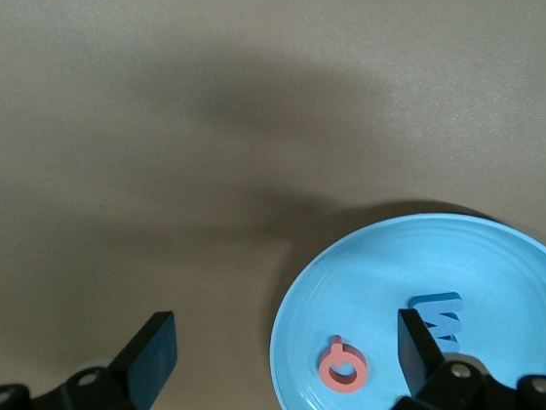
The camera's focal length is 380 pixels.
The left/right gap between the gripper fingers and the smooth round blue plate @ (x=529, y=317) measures 14.6 cm to the right.
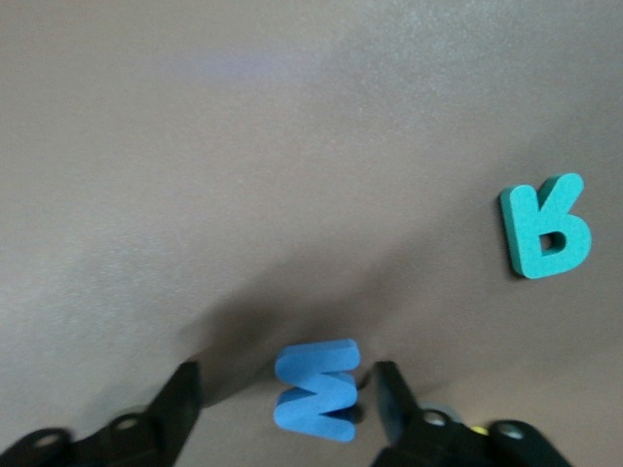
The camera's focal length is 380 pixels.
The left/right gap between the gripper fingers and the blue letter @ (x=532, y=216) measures 8.8 cm to the right.
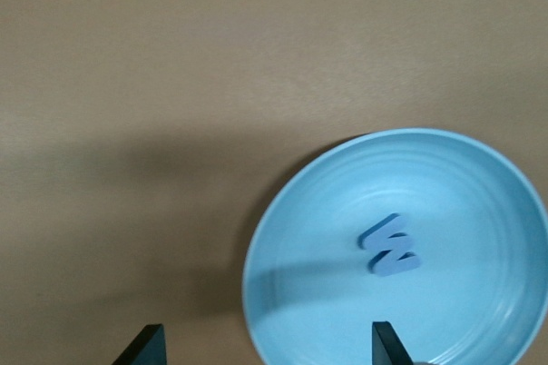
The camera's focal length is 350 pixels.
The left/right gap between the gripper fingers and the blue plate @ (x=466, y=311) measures 13.4 cm to the right.
